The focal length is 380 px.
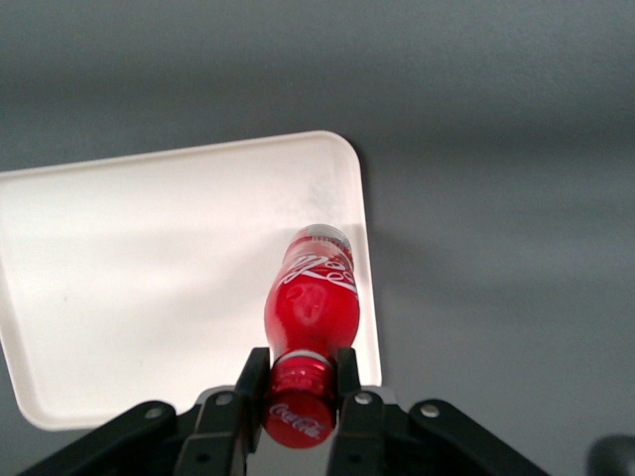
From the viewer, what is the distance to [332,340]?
0.166 m

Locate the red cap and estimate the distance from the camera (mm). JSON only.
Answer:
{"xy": [301, 415], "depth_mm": 127}

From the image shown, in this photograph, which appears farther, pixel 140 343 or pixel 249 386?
pixel 140 343

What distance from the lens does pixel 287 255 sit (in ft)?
0.798

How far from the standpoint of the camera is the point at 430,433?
0.311 ft

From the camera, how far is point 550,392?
370mm

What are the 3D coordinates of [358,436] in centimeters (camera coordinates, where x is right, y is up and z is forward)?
(0.8, -4.5, 8.6)

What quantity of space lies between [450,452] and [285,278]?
123mm

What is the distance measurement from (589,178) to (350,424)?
34.3 cm

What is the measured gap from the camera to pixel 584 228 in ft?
1.116

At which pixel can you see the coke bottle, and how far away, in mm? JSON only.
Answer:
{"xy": [313, 294], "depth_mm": 182}

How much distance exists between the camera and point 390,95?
329mm

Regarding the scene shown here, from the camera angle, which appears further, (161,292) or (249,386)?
(161,292)

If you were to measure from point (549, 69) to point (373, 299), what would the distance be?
0.250 meters

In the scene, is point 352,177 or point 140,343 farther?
point 140,343

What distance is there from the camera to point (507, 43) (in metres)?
0.317

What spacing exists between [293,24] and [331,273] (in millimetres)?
238

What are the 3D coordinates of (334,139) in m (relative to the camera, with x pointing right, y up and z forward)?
(0.011, 0.087, 0.333)

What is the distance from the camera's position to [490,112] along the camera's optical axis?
0.327 m
